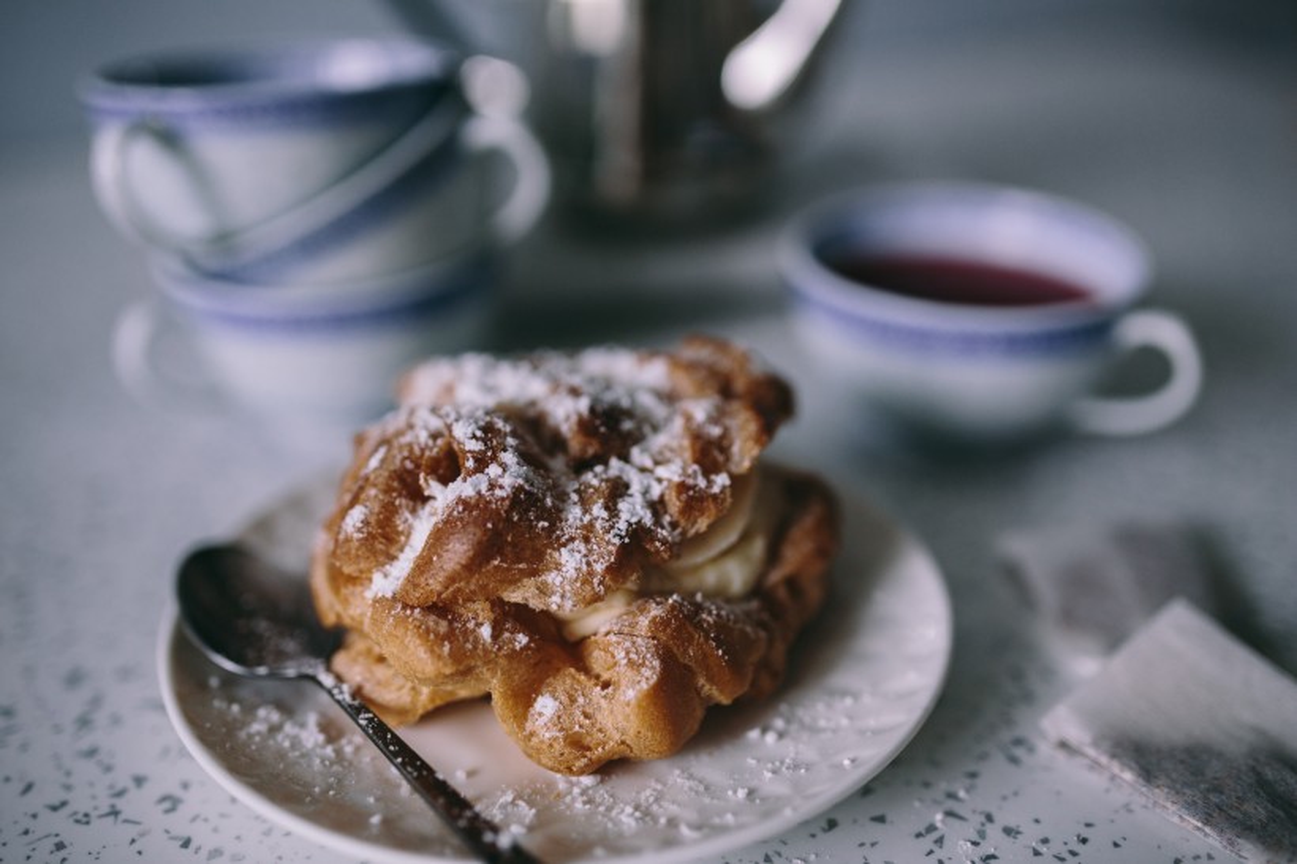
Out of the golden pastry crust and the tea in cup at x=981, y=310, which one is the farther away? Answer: tea in cup
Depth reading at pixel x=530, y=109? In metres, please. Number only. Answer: 0.436
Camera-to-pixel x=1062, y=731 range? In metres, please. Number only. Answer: 0.250
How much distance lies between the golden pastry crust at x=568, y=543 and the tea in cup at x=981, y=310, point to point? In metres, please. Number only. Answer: 0.134
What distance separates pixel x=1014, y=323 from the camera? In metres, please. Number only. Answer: 0.316
